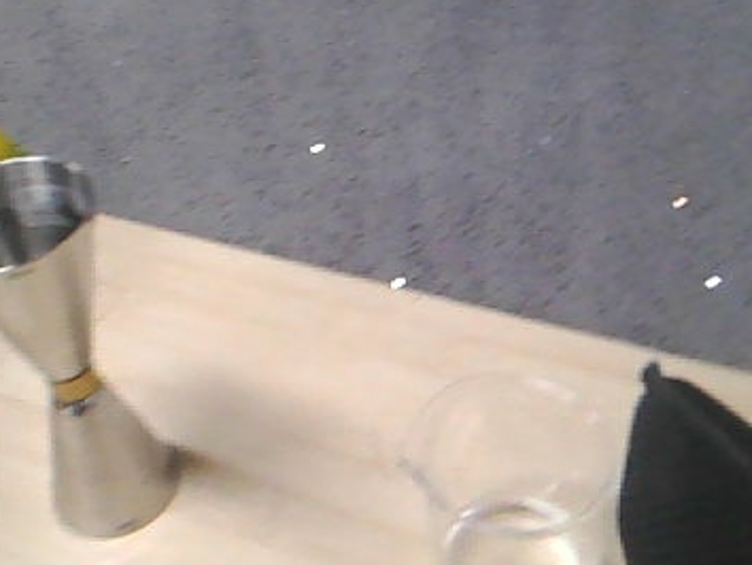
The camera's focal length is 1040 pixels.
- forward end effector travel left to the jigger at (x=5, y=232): 16.3 centimetres
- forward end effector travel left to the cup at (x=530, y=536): 11.5 centimetres
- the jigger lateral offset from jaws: 8.3 centimetres left
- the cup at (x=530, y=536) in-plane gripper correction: 5.4 centimetres right; 10.7 centimetres down
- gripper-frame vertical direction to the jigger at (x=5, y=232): down
